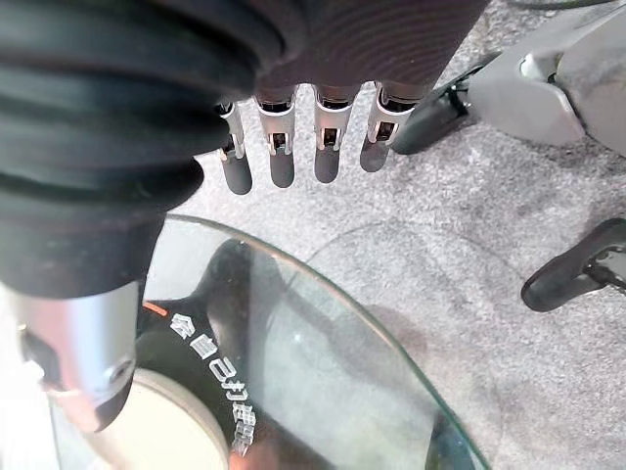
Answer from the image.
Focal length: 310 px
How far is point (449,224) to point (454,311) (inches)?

7.2 inches.

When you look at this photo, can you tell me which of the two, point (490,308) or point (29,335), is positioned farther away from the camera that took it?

Point (490,308).

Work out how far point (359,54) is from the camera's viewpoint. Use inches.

2.5 inches.

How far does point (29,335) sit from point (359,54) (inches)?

3.1 inches.

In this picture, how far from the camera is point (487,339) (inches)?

24.5 inches.

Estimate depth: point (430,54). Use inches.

2.7 inches.

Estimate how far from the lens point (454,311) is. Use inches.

24.5 inches.

